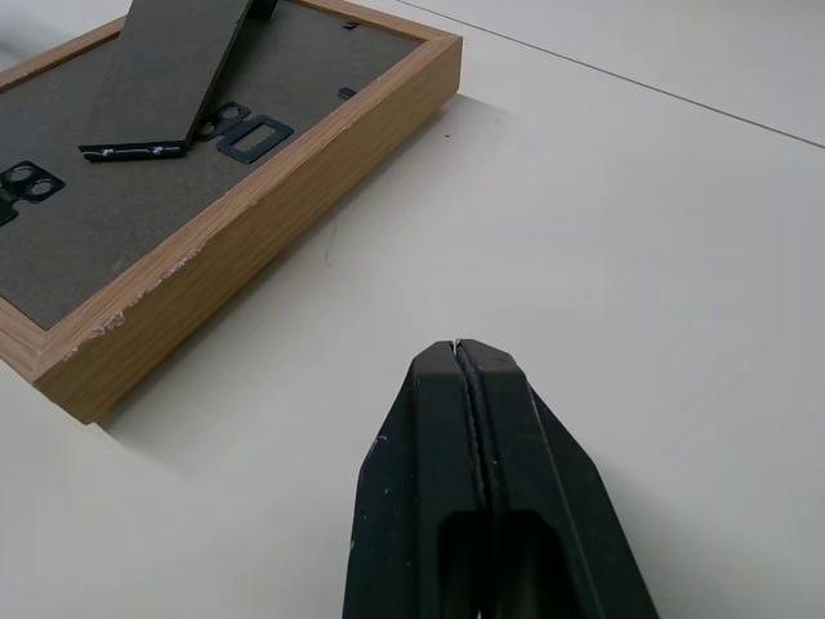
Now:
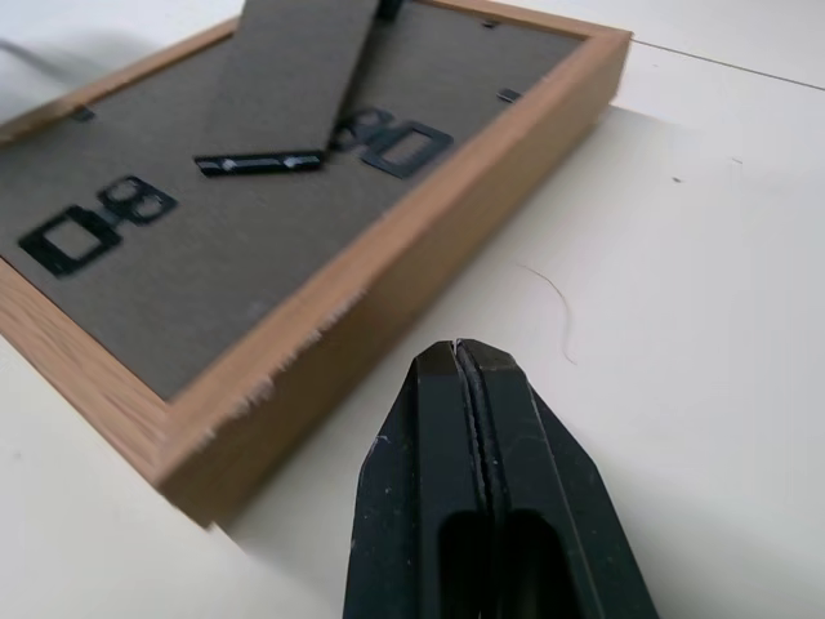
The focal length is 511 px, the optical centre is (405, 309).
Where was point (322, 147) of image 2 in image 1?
[185, 138]
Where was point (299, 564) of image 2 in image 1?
[163, 451]
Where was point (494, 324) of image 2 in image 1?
[330, 277]
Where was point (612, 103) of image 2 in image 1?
[460, 93]
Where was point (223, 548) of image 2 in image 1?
[107, 444]
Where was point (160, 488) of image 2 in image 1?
[40, 389]
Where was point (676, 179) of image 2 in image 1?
[498, 159]
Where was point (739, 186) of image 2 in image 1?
[546, 164]
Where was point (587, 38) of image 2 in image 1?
[424, 41]
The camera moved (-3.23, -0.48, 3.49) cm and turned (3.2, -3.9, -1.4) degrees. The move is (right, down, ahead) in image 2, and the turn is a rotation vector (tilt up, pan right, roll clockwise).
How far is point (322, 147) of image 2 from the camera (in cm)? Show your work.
Same point in image 1: (185, 138)
Lens distortion: small
Without the rotation = (185, 138) rotated by (-3.2, 3.9, 1.4) degrees = (232, 168)
Disparity in x = 232 - 322 = -90 px
Pixels from centre = 232 - 405 = -173 px
Depth = (focal length * move right - pixels from centre * move ahead) / disparity = (511 * (-3.23) - (-173) * 3.49) / (-90) = (-1650.53 - (-603.77)) / (-90) = -1046.76 / (-90) = 11.6 cm
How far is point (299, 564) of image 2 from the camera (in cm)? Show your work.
Same point in image 1: (163, 451)
Lens distortion: small
Without the rotation = (163, 451) rotated by (-3.2, 3.9, 1.4) degrees = (197, 472)
Disparity in x = 197 - 299 = -102 px
Pixels from centre = 197 - 405 = -208 px
Depth = (focal length * move right - pixels from centre * move ahead) / disparity = (511 * (-3.23) - (-208) * 3.49) / (-102) = (-1650.53 - (-725.92)) / (-102) = -924.61 / (-102) = 9.1 cm
